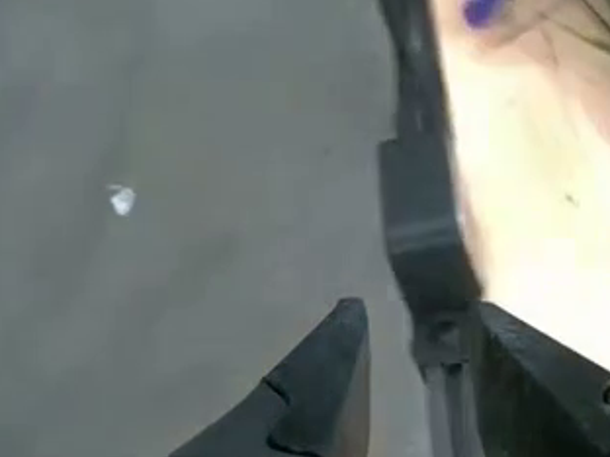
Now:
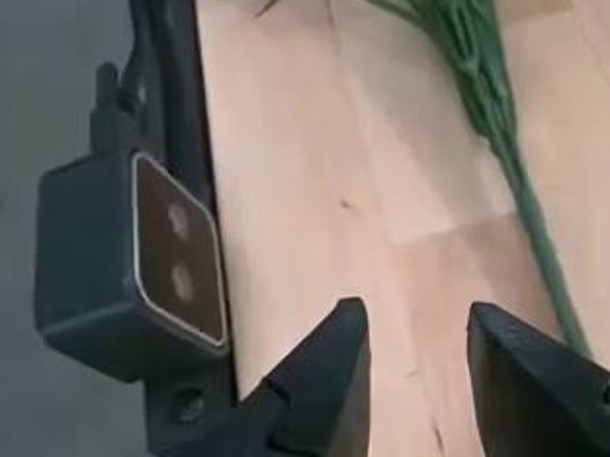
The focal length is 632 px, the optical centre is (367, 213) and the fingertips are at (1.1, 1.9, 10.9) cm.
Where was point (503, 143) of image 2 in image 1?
out of view
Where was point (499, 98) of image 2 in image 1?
out of view
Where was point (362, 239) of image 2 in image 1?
[583, 226]
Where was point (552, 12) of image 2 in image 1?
out of view
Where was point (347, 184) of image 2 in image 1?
[569, 183]
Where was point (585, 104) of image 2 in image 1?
out of view
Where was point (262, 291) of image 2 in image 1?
[493, 259]
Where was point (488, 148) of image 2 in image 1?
out of view
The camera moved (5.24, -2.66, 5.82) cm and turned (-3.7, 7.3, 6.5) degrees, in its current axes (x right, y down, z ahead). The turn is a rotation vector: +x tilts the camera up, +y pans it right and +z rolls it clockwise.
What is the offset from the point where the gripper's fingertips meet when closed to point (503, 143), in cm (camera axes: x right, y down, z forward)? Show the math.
Same point in image 1: out of view, so can't triangulate
Estimated depth ≈ 18.4 cm
Right of the camera = (x - centre x) * depth / focal length = (503 - 367) * 18.4 / 632 = 4.0 cm
Down from the camera = (y - centre y) * depth / focal length = (143 - 213) * 18.4 / 632 = -2.0 cm
Offset = (right, down, depth) - fingertips = (4.0, -2.0, 18.4) - (1.1, 1.9, 10.9) = (2.9, -3.9, 7.5) cm
Between the fingers? no
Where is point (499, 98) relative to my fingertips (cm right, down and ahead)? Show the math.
Same point in image 1: out of view, so can't triangulate
Estimated depth ≈ 18.9 cm
Right of the camera = (x - centre x) * depth / focal length = (499 - 367) * 18.9 / 632 = 3.9 cm
Down from the camera = (y - centre y) * depth / focal length = (98 - 213) * 18.9 / 632 = -3.4 cm
Offset = (right, down, depth) - fingertips = (3.9, -3.4, 18.9) - (1.1, 1.9, 10.9) = (2.8, -5.3, 8.0) cm
Between the fingers? no
